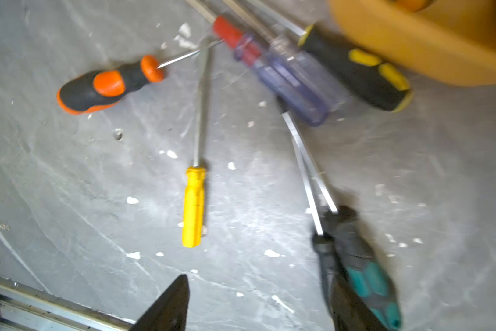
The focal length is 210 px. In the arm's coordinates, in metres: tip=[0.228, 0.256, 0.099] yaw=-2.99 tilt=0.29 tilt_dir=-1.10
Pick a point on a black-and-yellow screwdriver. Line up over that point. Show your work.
Black-and-yellow screwdriver: at (372, 79)
Going straight down, the gripper lands at: (264, 206)
Offset right in the image ≈ 0.073 m
Offset up in the image ≈ 0.097 m
Image right, in the arm's axes = (cos(yaw), sin(yaw)) = (cos(-2.99), sin(-2.99)) = (-0.989, -0.151)
Image up, in the arm's axes = (-sin(yaw), cos(yaw)) = (0.151, -0.989)
Move = offset right × image right + offset up × image up = 0.073 × (-0.989, -0.151) + 0.097 × (0.151, -0.989) = (-0.058, -0.107) m
New position = tip + move = (0.228, 0.256) + (-0.058, -0.107) = (0.170, 0.149) m
Length of the move = √((-0.058)² + (-0.107)²) = 0.122 m
Lined up before the move (within 0.02 m)? 0.122 ≥ 0.02, so no
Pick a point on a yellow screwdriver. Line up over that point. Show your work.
Yellow screwdriver: at (196, 172)
Going straight down, the gripper lands at: (264, 206)
Offset right in the image ≈ -0.058 m
Offset up in the image ≈ 0.031 m
Image right, in the arm's axes = (cos(yaw), sin(yaw)) = (cos(-2.99), sin(-2.99)) = (-0.989, -0.151)
Image up, in the arm's axes = (-sin(yaw), cos(yaw)) = (0.151, -0.989)
Move = offset right × image right + offset up × image up = -0.058 × (-0.989, -0.151) + 0.031 × (0.151, -0.989) = (0.062, -0.022) m
New position = tip + move = (0.228, 0.256) + (0.062, -0.022) = (0.290, 0.234) m
Length of the move = √(0.062² + (-0.022)²) = 0.066 m
Lined up before the move (within 0.02 m)? 0.066 ≥ 0.02, so no
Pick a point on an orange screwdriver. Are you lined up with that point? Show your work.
Orange screwdriver: at (94, 92)
Going straight down, the gripper lands at: (264, 206)
Offset right in the image ≈ -0.129 m
Offset up in the image ≈ 0.090 m
Image right, in the arm's axes = (cos(yaw), sin(yaw)) = (cos(-2.99), sin(-2.99)) = (-0.989, -0.151)
Image up, in the arm's axes = (-sin(yaw), cos(yaw)) = (0.151, -0.989)
Move = offset right × image right + offset up × image up = -0.129 × (-0.989, -0.151) + 0.090 × (0.151, -0.989) = (0.141, -0.070) m
New position = tip + move = (0.228, 0.256) + (0.141, -0.070) = (0.369, 0.186) m
Length of the move = √(0.141² + (-0.070)²) = 0.157 m
Lined up (within 0.02 m)? 0.157 ≥ 0.02, so no
